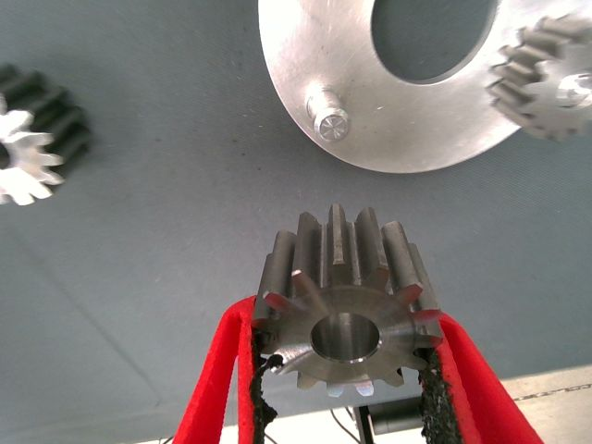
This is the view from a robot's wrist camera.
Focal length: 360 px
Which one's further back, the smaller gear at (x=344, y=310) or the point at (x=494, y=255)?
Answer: the point at (x=494, y=255)
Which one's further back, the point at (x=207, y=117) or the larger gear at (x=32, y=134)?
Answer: the point at (x=207, y=117)
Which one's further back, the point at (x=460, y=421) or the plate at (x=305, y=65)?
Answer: the plate at (x=305, y=65)
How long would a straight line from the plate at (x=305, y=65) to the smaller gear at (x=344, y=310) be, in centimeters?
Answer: 11.7 centimeters
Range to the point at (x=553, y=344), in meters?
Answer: 0.311 meters
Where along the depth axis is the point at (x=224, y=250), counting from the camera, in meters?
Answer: 0.218 meters
